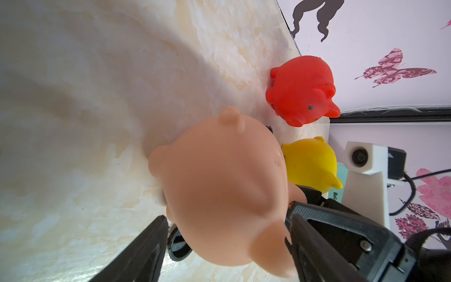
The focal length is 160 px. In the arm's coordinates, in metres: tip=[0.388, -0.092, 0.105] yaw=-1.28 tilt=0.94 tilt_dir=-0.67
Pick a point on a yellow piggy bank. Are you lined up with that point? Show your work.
Yellow piggy bank: at (310, 159)
Where the gripper would land, going straight down: (159, 191)
Gap right in the picture ≈ 0.276 m
Gap up in the picture ≈ 0.007 m
Picture right, in the arm's axes = (cos(yaw), sin(yaw)) = (cos(-1.28), sin(-1.28)) = (0.287, -0.958)
Picture up, in the arm's axes = (-sin(yaw), cos(yaw)) = (0.958, 0.287)
Move = gap right × picture right + gap up × picture up = 0.276 × (0.287, -0.958) + 0.007 × (0.958, 0.287) = (0.086, -0.262) m
Goal = tip + move = (0.388, -0.092) + (0.086, -0.262) = (0.474, -0.354) m
Distance to move = √(0.086² + (-0.262)²) = 0.276 m
Lined up (within 0.02 m)? 0.276 ≥ 0.02, so no
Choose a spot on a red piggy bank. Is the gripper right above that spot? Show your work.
Red piggy bank: at (301, 93)
Where the gripper would land, going straight down: (159, 191)
Gap right in the picture ≈ 0.197 m
Gap up in the picture ≈ 0.114 m
Picture right, in the arm's axes = (cos(yaw), sin(yaw)) = (cos(-1.28), sin(-1.28)) = (0.287, -0.958)
Picture up, in the arm's axes = (-sin(yaw), cos(yaw)) = (0.958, 0.287)
Move = gap right × picture right + gap up × picture up = 0.197 × (0.287, -0.958) + 0.114 × (0.958, 0.287) = (0.166, -0.156) m
Goal = tip + move = (0.388, -0.092) + (0.166, -0.156) = (0.554, -0.248) m
Distance to move = √(0.166² + (-0.156)²) = 0.228 m
Lined up (within 0.02 m)? 0.228 ≥ 0.02, so no
